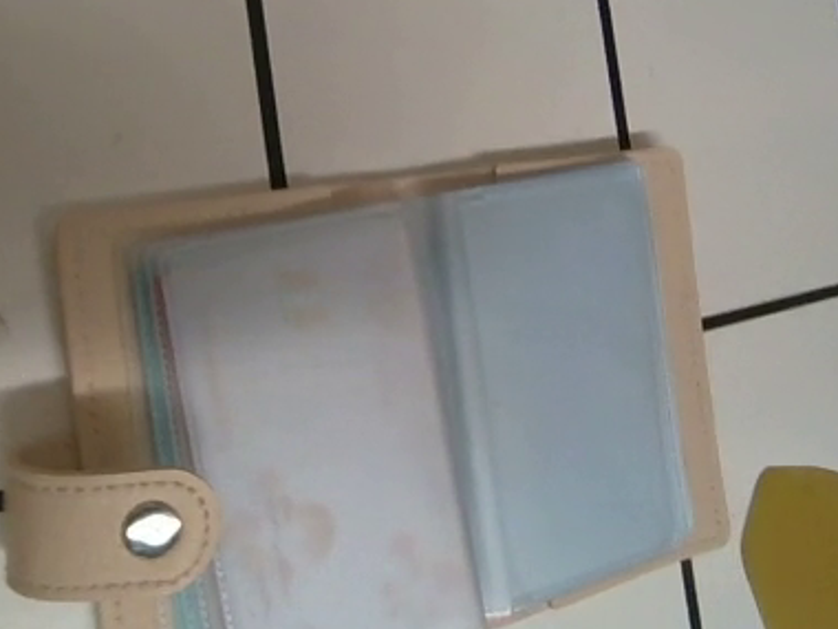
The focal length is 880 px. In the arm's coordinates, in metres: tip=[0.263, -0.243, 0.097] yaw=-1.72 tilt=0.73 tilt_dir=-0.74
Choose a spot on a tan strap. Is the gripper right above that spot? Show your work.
Tan strap: at (71, 515)
Where the gripper would land: (132, 417)
Gap right in the picture: about -0.015 m
Gap up in the picture: about -0.012 m
Picture right, in the arm's axes = (cos(yaw), sin(yaw)) = (cos(-1.72), sin(-1.72)) = (-0.149, -0.989)
Picture up, in the arm's axes = (-sin(yaw), cos(yaw)) = (0.989, -0.149)
Move = gap right * picture right + gap up * picture up = -0.015 * (-0.149, -0.989) + (-0.012) * (0.989, -0.149) = (-0.010, 0.017) m
Target = tip + move = (0.263, -0.243) + (-0.010, 0.017) = (0.253, -0.226) m
Length of the move = sqrt((-0.010)^2 + 0.017^2) = 0.01972 m
Lined up (within 0.02 m)? 0.01972 < 0.02, so yes
